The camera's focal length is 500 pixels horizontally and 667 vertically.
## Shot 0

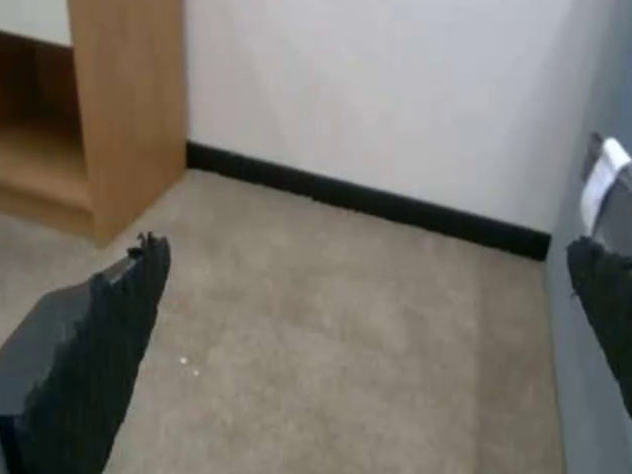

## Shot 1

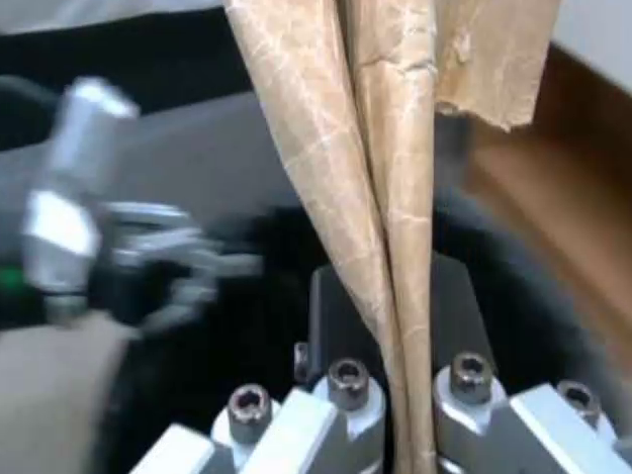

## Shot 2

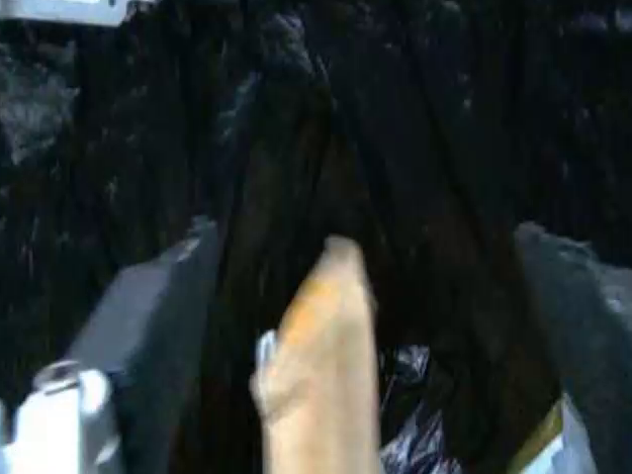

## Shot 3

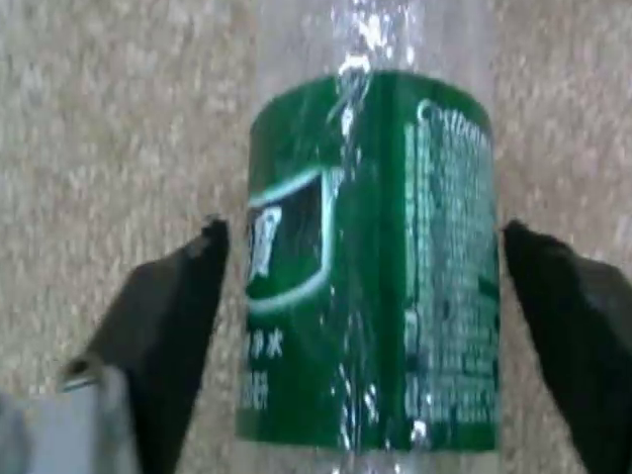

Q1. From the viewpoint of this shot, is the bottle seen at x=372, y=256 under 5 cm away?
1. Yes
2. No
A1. 2

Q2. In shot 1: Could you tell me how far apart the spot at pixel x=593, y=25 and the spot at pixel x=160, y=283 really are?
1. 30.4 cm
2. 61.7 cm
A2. 2

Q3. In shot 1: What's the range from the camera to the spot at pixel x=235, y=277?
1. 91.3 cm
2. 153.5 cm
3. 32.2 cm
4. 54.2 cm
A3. 3

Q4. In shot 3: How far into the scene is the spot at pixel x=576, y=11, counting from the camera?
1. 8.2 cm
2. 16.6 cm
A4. 2

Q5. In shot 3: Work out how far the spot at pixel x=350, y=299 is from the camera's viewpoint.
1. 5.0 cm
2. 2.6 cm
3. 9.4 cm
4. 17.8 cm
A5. 3

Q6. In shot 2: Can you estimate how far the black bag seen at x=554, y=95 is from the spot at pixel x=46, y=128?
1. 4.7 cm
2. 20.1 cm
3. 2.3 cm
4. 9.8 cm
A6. 2

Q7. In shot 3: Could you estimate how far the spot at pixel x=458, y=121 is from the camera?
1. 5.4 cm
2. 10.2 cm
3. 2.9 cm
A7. 2

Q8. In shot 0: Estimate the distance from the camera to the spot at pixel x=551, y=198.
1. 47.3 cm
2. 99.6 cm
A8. 2

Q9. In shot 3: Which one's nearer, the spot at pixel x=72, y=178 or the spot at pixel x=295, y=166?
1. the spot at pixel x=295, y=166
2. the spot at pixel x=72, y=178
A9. 1

